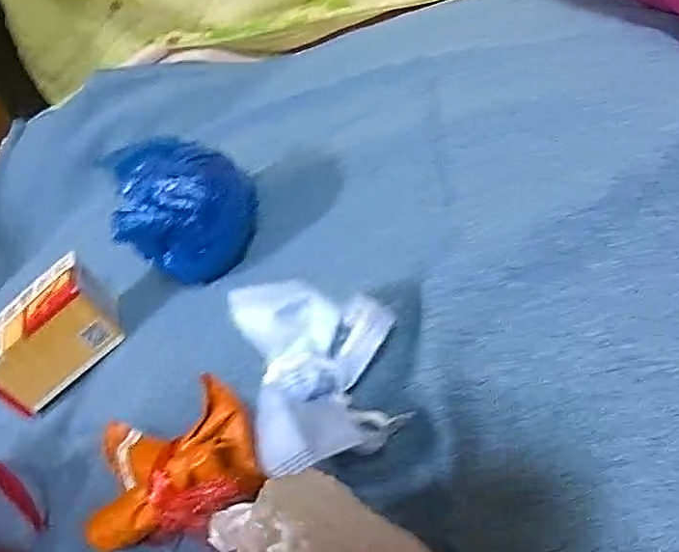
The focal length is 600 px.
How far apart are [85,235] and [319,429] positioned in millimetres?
392

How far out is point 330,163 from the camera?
0.34 meters

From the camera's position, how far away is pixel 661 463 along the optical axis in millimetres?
132

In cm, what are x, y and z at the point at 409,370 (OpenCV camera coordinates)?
(2.3, 3.0, 18.9)

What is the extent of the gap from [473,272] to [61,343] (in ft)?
0.71

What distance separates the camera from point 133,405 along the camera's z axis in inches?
10.24

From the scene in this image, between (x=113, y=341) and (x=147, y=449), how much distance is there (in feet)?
0.44

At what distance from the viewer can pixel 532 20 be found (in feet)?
1.41

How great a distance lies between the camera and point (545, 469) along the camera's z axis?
5.68 inches

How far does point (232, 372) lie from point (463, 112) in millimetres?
190

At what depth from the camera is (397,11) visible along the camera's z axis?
654 mm

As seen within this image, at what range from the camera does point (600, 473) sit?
0.14 m

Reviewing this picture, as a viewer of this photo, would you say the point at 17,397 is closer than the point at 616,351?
No

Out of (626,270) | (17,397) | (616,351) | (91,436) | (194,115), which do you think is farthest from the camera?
(194,115)

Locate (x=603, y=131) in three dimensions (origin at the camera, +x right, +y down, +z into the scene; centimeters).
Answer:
(11.8, -7.2, 25.0)

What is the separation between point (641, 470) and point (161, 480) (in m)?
0.14

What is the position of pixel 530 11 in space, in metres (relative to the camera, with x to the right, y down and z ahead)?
(0.155, -0.237, 0.457)

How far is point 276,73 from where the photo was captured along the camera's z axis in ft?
1.91

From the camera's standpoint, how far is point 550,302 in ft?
0.61

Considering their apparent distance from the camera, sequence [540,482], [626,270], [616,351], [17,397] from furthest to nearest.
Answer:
[17,397] > [626,270] > [616,351] > [540,482]

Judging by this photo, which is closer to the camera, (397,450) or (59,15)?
(397,450)

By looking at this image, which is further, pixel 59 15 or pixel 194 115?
pixel 59 15
